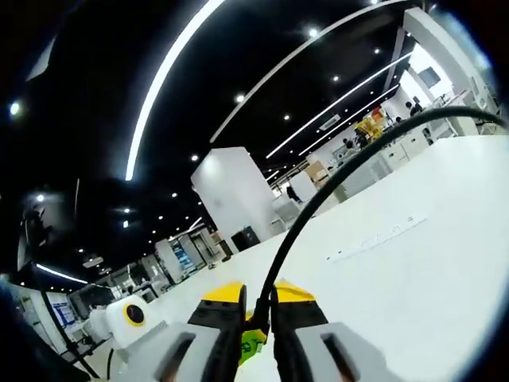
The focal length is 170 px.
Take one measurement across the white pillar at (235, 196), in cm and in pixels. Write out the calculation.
Real span ≈ 139.7 cm
Edges: (208, 212), (265, 179)
Apparent span = √((265 - 208)² + (212 - 179)²) = 66 px
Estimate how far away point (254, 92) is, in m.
2.220
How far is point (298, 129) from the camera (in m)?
4.568
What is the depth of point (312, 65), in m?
2.334
